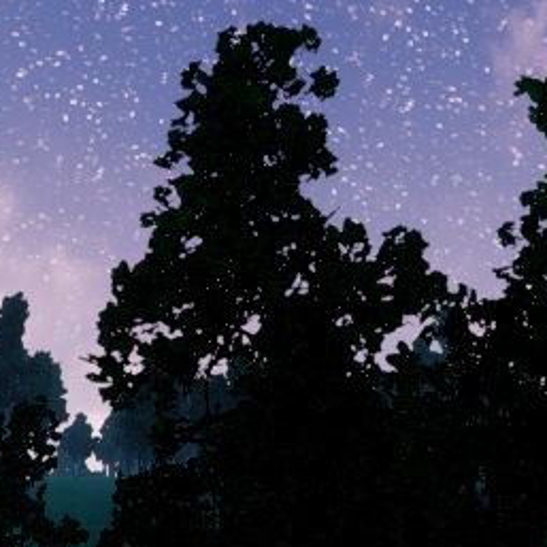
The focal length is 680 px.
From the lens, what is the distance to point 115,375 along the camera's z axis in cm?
3571

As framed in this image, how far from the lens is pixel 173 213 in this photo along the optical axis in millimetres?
32103

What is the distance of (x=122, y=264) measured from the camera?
114ft

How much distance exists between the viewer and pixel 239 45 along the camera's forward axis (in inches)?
1847
